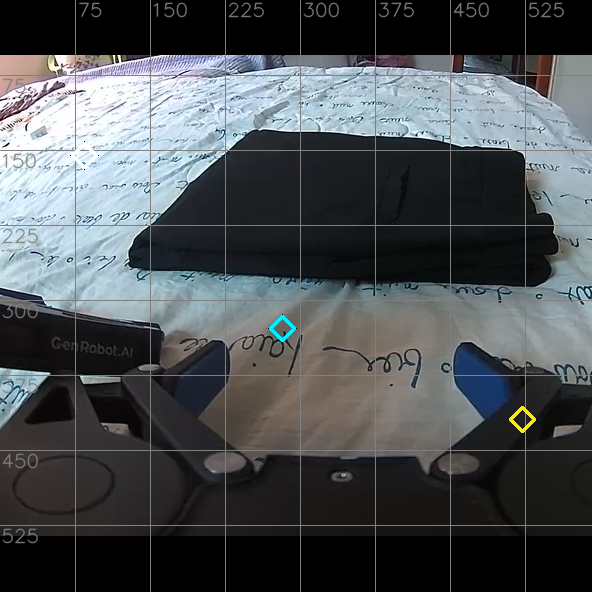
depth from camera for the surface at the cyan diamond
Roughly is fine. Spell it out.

Twenty-one centimetres

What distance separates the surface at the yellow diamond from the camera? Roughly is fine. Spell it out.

Six centimetres

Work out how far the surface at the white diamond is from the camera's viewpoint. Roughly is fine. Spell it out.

Forty-eight centimetres

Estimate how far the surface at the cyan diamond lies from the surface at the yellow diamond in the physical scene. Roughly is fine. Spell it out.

Fifteen centimetres

